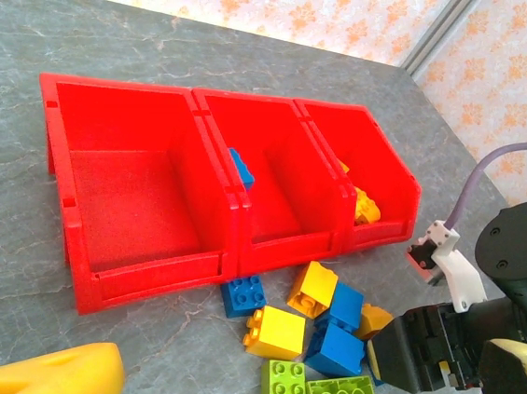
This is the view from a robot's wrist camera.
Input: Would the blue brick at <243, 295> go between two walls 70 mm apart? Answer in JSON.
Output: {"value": true}
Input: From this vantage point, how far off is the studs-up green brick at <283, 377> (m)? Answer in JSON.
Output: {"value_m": 0.293}
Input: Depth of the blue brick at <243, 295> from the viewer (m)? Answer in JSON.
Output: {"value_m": 0.316}
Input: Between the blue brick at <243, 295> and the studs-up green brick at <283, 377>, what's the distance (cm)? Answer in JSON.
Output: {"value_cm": 7.4}
